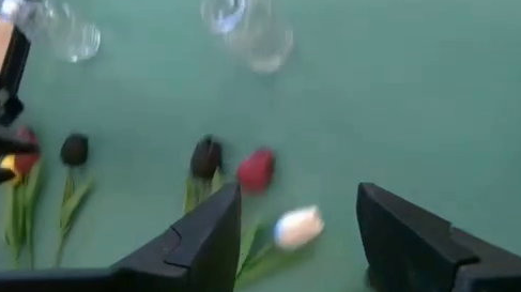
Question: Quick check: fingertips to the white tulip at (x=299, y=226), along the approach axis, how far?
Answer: 17.3 cm

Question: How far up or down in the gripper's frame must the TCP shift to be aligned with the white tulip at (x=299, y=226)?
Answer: 13.2 cm down

